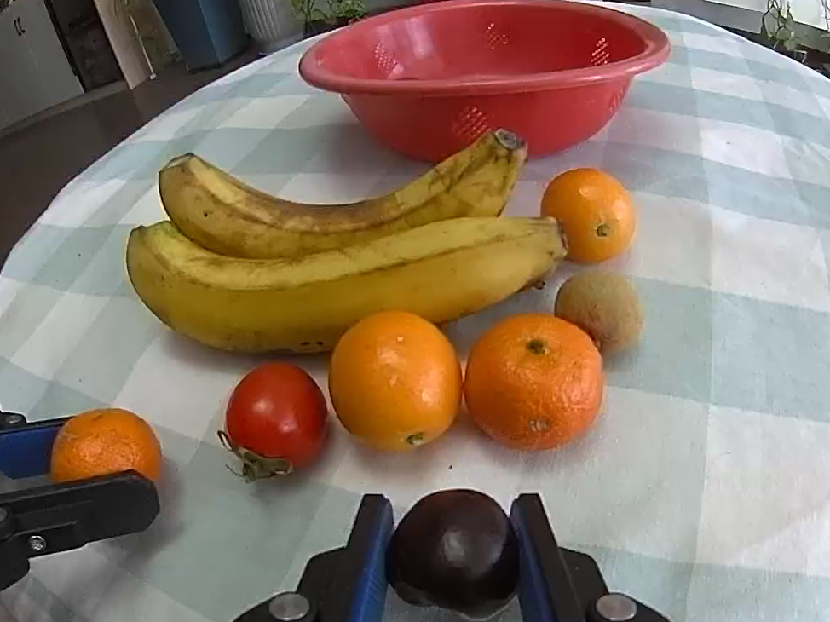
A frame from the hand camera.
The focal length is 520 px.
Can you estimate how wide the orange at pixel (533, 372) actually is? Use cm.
4 cm
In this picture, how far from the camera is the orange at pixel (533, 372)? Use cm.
13 cm
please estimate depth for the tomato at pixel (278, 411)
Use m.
0.14 m
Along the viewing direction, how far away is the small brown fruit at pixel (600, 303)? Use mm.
152 mm
